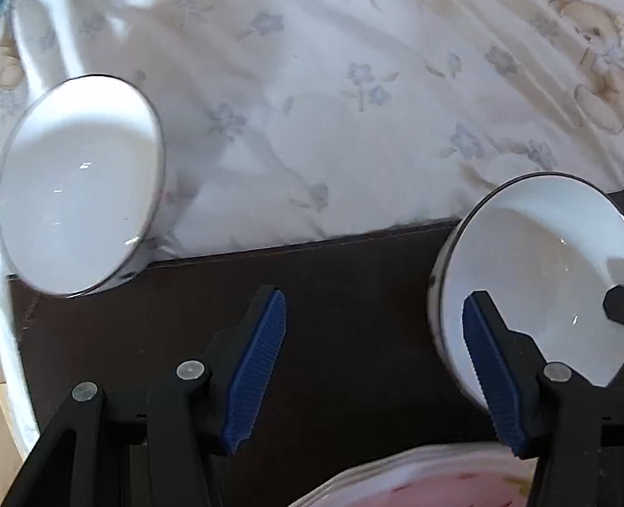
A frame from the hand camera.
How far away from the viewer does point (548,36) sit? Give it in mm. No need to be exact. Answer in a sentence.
The z-distance from the camera to point (548,36) is 203 mm.
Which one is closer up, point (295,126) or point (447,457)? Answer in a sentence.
Between point (295,126) and point (447,457), the lens is nearest to point (447,457).
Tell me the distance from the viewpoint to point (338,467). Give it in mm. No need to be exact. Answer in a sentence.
From the look of it, point (338,467) is 194 mm from the camera.
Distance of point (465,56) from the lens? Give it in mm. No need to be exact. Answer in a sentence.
The depth of point (465,56) is 207 mm.
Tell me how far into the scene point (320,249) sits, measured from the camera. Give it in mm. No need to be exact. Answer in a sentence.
From the viewpoint of this photo, point (320,249) is 204 mm away.
